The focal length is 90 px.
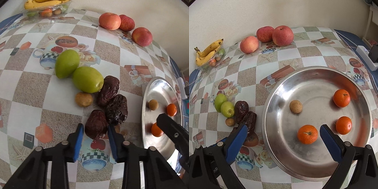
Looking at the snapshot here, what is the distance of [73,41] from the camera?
0.586 ft

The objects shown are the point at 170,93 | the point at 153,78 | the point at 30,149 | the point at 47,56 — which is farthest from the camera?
the point at 170,93

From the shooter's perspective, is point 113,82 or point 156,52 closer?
point 113,82

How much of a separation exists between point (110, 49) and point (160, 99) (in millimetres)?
196

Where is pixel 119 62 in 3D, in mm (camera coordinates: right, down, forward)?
(58, -75, 196)

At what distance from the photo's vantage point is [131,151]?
2.38 inches

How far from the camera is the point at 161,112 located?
20.0 cm

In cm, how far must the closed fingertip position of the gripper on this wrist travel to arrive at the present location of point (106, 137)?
3.6

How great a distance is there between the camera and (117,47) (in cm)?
20.8

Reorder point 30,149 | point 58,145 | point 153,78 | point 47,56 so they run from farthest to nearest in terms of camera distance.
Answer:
point 153,78
point 47,56
point 30,149
point 58,145

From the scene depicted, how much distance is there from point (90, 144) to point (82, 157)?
0.027 m

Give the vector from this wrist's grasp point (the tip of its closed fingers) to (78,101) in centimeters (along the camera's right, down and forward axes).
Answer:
(-2.3, -3.5, 0.2)

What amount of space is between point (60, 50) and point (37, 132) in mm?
161

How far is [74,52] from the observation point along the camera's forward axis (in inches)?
5.27

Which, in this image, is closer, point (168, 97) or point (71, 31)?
point (71, 31)

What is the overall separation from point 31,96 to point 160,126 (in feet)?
0.636

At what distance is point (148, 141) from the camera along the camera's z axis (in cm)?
15.9

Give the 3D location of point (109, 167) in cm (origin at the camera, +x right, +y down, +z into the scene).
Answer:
(2.8, 13.2, 12.0)

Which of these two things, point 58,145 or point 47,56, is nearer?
point 58,145

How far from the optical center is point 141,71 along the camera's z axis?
0.210m

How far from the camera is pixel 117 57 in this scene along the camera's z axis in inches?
7.83

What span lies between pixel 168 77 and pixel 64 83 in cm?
36.3

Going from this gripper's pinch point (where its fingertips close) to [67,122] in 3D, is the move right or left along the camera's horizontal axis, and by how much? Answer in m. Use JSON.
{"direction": "left", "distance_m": 0.041}

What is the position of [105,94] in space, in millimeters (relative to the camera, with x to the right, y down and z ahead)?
(17, -1, 139)

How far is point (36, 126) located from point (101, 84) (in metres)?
0.119

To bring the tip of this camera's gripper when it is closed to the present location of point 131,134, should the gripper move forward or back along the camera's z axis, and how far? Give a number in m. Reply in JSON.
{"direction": "forward", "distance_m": 0.026}

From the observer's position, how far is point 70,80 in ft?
0.496
